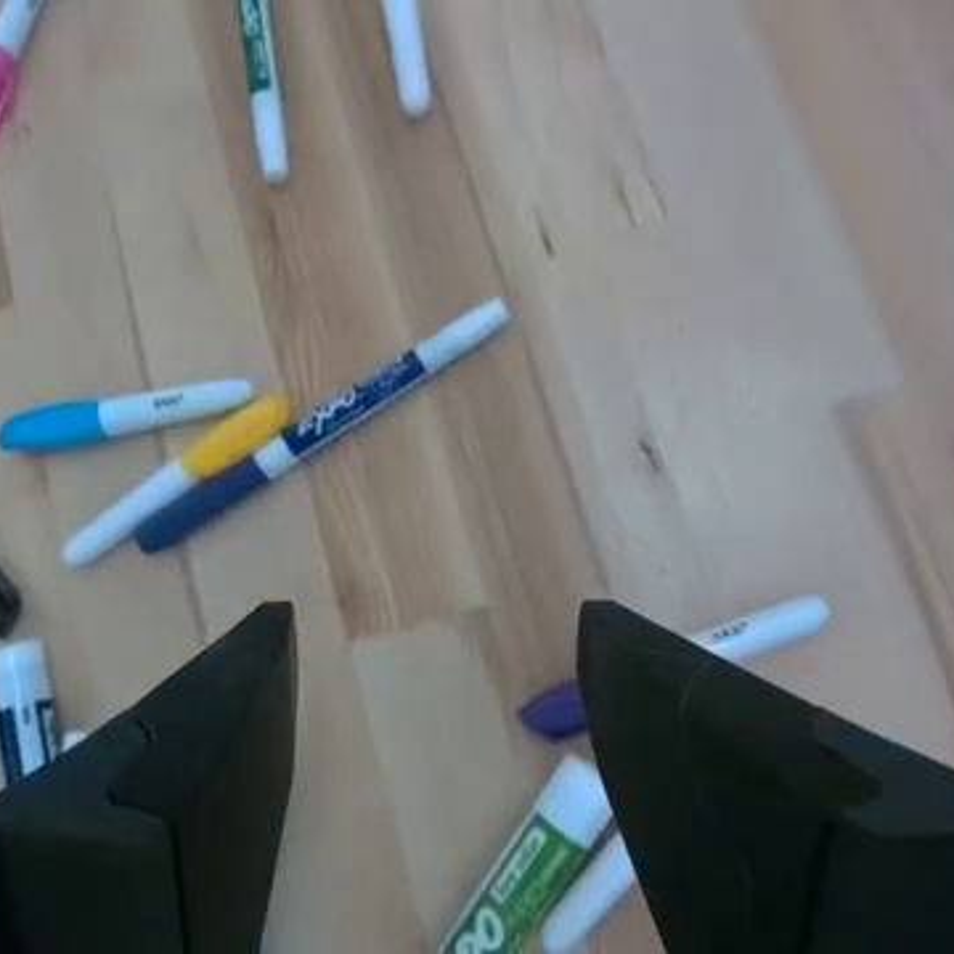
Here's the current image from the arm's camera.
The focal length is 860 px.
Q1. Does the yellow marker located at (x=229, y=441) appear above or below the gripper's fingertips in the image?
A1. above

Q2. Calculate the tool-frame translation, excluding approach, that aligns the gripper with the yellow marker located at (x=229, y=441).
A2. left by 2.0 in, down by 1.1 in

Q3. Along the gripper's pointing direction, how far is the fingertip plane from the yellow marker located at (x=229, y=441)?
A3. 6.3 in

